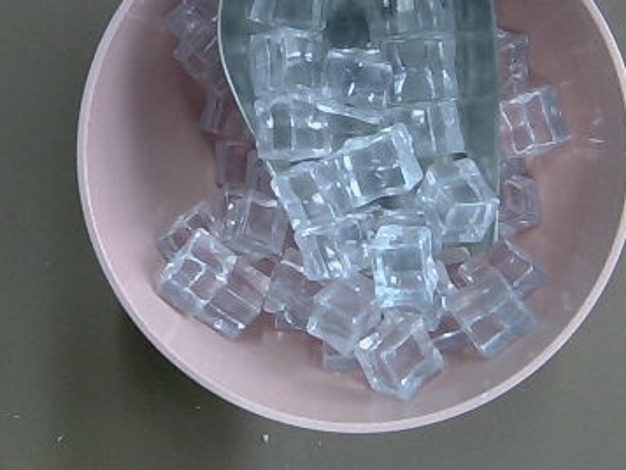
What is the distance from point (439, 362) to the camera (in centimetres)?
31.6

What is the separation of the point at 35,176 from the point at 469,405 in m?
0.229

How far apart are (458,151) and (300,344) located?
107mm

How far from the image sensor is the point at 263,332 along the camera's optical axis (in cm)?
34.5

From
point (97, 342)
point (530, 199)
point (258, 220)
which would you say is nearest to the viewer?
point (258, 220)

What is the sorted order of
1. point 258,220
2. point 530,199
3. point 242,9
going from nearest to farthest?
1. point 242,9
2. point 258,220
3. point 530,199

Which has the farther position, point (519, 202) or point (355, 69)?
point (519, 202)

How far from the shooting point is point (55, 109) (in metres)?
0.386

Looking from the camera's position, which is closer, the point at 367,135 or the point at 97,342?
the point at 367,135

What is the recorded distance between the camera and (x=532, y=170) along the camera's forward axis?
0.348 meters

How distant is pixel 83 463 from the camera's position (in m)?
0.392

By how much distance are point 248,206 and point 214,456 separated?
0.447ft

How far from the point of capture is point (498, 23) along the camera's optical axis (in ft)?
1.118

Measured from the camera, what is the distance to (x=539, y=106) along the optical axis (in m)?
0.332

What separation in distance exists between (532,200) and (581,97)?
50 mm

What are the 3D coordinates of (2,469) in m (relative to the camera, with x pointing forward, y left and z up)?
(0.392, 0.150, -0.113)

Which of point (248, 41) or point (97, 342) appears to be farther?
point (97, 342)

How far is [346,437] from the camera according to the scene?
1.283 feet

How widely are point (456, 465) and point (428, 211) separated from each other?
5.87 inches

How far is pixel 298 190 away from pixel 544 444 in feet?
0.601

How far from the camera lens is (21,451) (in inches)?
15.43

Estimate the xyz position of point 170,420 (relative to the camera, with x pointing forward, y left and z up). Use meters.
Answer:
(0.391, 0.068, -0.088)

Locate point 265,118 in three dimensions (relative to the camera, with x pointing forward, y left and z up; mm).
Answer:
(301, 18, 44)
